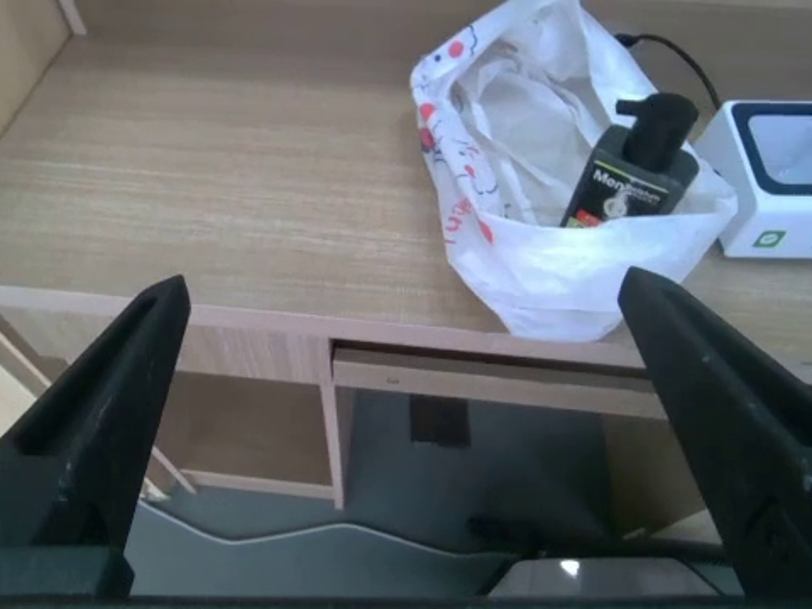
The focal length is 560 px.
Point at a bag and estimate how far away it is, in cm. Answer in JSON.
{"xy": [521, 85], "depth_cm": 52.8}
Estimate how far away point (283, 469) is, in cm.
92.8
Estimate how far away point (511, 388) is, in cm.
49.8
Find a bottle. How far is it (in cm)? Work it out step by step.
Pixel: (641, 171)
Endpoints: (594, 148), (686, 189)
Size in the image = √((686 - 594)² + (189 - 148)²) = 101 px
Physical size ≈ 6.0 cm
Depth = focal length · physical size / size in the image = 560 · 6.0 / 101 = 33.3 cm
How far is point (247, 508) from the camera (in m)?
1.011
